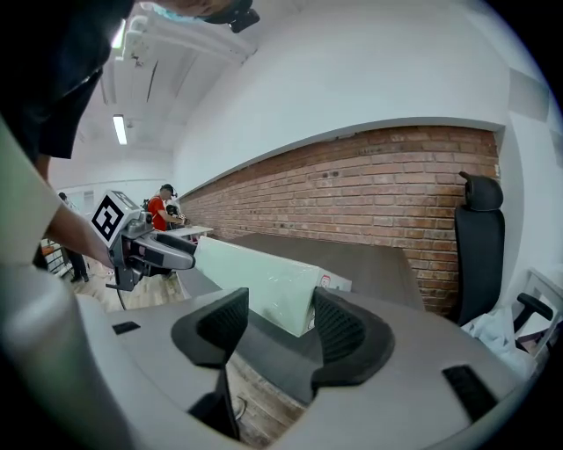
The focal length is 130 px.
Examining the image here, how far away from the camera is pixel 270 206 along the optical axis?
1181mm

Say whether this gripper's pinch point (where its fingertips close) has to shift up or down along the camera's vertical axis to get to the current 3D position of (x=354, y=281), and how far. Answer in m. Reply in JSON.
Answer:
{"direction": "down", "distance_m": 0.155}

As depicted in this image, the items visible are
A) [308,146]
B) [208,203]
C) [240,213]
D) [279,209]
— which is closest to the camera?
[308,146]

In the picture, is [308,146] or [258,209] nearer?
[308,146]

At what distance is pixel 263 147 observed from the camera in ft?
3.149

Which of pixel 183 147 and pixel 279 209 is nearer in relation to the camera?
pixel 279 209

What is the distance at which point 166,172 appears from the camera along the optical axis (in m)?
3.396

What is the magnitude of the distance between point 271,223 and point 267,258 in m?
1.080

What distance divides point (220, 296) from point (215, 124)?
2078 millimetres

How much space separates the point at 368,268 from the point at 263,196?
3.296ft

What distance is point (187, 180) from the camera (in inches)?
92.02

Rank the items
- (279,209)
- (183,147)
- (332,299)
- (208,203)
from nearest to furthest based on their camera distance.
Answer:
(332,299)
(279,209)
(208,203)
(183,147)

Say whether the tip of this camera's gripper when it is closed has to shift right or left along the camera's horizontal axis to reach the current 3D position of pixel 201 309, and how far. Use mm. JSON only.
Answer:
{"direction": "left", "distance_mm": 37}

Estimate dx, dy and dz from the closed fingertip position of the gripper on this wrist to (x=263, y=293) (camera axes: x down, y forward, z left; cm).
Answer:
(1.4, 0.9, 0.8)

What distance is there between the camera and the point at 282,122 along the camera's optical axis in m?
0.816

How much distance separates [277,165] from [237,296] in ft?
3.653

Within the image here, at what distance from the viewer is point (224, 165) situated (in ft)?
4.421

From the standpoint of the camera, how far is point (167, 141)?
2.889m

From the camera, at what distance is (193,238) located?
1673mm

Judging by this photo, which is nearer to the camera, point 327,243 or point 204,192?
point 327,243

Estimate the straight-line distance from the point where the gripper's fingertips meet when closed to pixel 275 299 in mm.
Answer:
17

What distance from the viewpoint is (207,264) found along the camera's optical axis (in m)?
0.169

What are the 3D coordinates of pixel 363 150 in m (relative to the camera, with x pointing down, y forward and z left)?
(-0.421, 0.652, -0.497)

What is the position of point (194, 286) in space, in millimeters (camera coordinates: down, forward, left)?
(244, 420, 317)

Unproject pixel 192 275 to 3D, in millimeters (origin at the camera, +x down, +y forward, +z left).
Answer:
(235, 498, 382)

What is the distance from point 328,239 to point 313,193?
335 mm

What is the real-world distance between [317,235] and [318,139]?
2.116ft
